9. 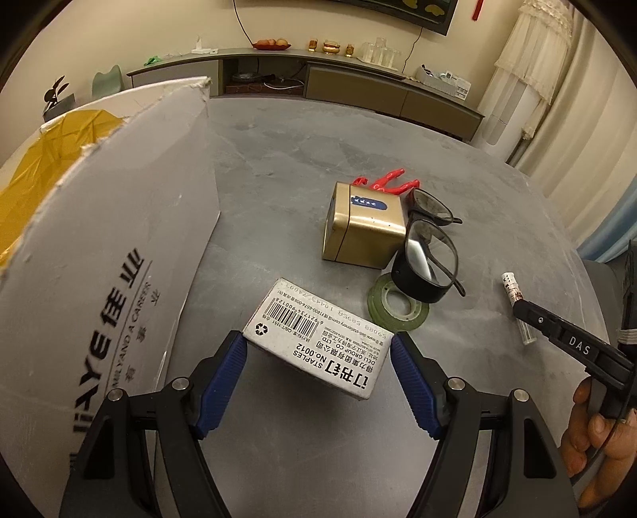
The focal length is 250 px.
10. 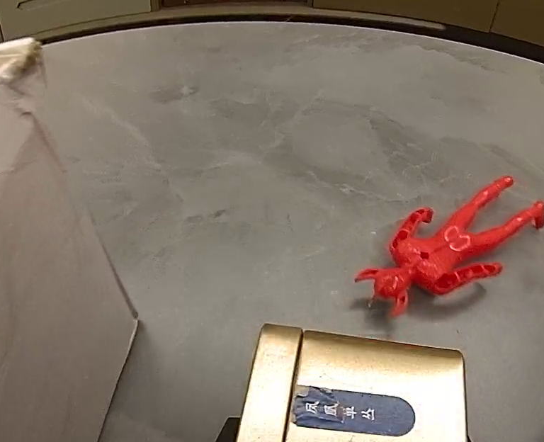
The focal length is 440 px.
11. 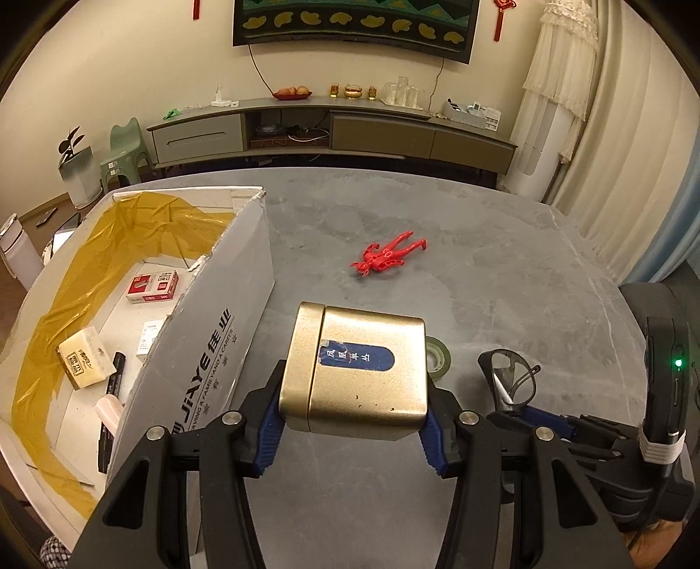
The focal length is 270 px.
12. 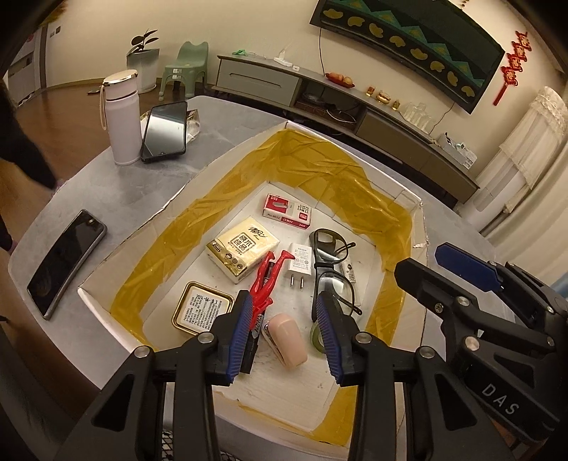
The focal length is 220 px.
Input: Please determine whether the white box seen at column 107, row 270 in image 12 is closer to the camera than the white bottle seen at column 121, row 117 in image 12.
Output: yes
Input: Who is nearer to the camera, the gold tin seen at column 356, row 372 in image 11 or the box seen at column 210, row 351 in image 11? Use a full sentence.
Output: Comparing the gold tin seen at column 356, row 372 in image 11 and the box seen at column 210, row 351 in image 11, the smaller distance from the camera belongs to the gold tin.
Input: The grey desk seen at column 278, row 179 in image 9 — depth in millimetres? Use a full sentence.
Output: The photo places the grey desk seen at column 278, row 179 in image 9 at a depth of 236 millimeters.
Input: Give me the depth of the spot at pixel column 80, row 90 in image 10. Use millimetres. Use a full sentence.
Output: The estimated depth of the spot at pixel column 80, row 90 in image 10 from the camera is 313 millimeters.
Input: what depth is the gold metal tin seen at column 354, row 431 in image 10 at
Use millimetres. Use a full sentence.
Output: The distance from the camera to the gold metal tin seen at column 354, row 431 in image 10 is 77 millimeters.
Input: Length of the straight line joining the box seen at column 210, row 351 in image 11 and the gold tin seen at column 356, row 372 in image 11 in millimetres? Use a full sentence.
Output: Measured point to point, the box seen at column 210, row 351 in image 11 and the gold tin seen at column 356, row 372 in image 11 are 123 millimeters apart.
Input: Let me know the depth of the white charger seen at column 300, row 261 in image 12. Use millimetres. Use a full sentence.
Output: The white charger seen at column 300, row 261 in image 12 lies at roughly 263 millimeters from the camera.
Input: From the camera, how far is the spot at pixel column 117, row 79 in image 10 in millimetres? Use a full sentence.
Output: The photo places the spot at pixel column 117, row 79 in image 10 at a depth of 319 millimeters.
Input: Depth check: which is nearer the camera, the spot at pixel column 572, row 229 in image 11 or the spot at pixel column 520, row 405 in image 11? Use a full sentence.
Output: Of the spot at pixel column 572, row 229 in image 11 and the spot at pixel column 520, row 405 in image 11, the shallower in depth is the spot at pixel column 520, row 405 in image 11.
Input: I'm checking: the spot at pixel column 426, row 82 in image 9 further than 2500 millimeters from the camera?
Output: no
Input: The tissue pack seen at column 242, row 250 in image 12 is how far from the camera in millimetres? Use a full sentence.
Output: In camera coordinates, the tissue pack seen at column 242, row 250 in image 12 has a depth of 243 millimeters.
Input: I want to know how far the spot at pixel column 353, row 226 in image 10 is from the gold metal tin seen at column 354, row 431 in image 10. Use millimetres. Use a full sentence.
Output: Taking depth into account, the spot at pixel column 353, row 226 in image 10 and the gold metal tin seen at column 354, row 431 in image 10 are 131 millimeters apart.
